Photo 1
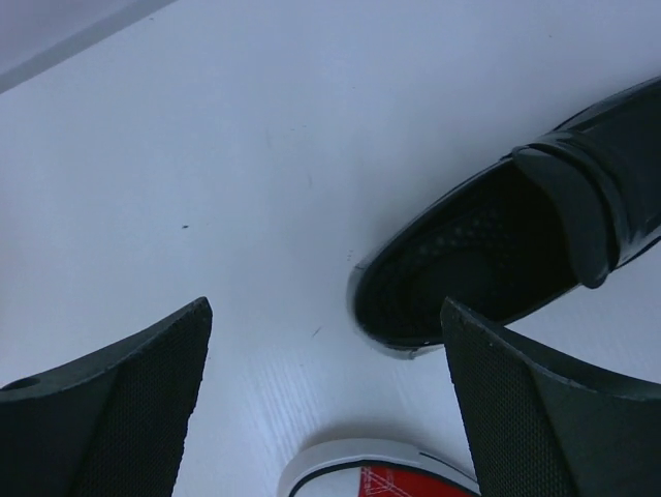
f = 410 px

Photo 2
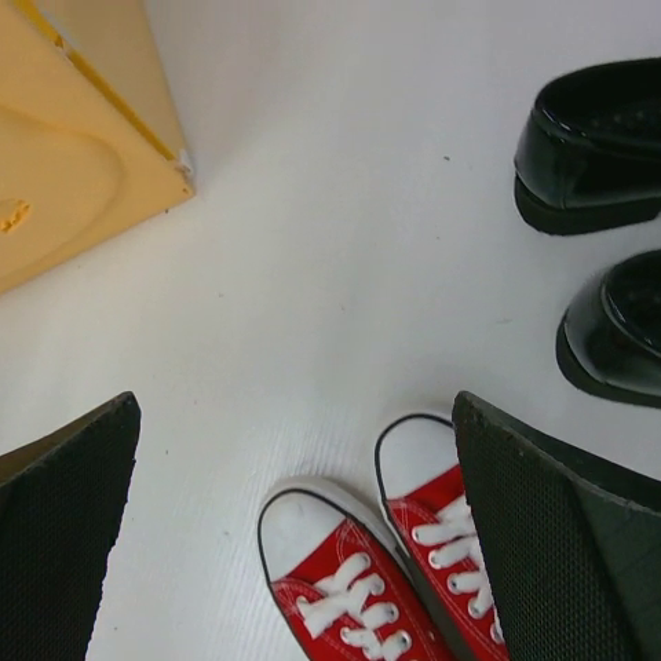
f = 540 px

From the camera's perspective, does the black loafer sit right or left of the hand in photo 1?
right

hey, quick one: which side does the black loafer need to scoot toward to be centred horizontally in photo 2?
left

